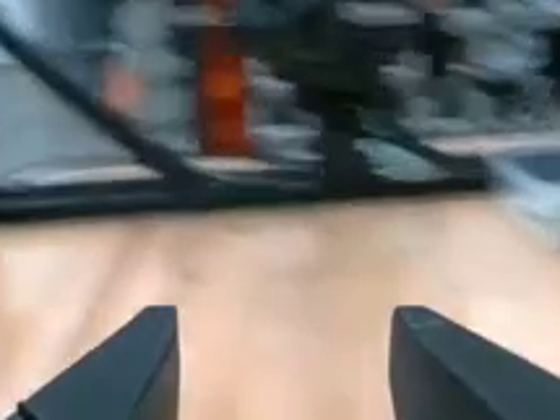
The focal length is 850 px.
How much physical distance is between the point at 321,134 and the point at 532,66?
1.648 meters

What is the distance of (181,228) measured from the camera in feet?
2.390

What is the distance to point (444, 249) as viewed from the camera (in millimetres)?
646

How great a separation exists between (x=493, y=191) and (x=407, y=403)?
26.79 inches

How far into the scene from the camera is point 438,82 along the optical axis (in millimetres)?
2314

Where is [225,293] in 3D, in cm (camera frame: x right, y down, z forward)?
(-4.0, 5.9, 59.8)

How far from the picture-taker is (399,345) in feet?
0.337

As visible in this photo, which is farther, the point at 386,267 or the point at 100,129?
the point at 100,129

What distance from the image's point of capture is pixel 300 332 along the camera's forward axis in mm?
535

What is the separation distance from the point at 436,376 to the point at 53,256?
2.068 feet

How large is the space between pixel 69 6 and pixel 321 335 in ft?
15.404

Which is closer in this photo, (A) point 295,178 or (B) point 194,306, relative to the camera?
(B) point 194,306

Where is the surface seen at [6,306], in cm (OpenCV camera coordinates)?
(-19.8, 7.0, 59.5)

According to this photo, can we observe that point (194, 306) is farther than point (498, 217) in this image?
No

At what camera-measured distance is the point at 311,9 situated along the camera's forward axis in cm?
57.5

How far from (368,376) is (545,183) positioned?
26.5cm

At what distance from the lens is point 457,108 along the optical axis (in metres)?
2.337

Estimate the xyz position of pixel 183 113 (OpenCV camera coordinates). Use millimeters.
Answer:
(-315, -310, 2700)

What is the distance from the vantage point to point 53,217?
2.524 ft

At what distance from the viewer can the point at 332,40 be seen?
58.9 centimetres

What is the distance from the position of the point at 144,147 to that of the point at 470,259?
308mm

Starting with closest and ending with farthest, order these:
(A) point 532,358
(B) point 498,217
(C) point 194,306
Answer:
1. (A) point 532,358
2. (C) point 194,306
3. (B) point 498,217

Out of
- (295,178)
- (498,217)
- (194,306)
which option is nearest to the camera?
(194,306)
